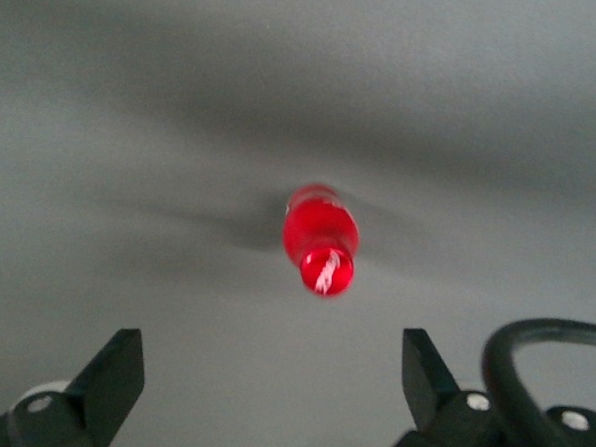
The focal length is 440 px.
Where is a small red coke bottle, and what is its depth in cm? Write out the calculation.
Pixel: (320, 230)
Endpoints: (290, 258), (354, 221)
Size in the image = √((354 − 290)² + (258 − 221)²) = 74 px
Actual size ≈ 4.6 cm
Distance = focal length × actual size ÷ size in the image = 440 × 4.6 ÷ 74 = 27.4 cm
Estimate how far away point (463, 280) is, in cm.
40.5
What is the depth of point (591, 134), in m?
0.391
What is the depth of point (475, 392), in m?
0.096
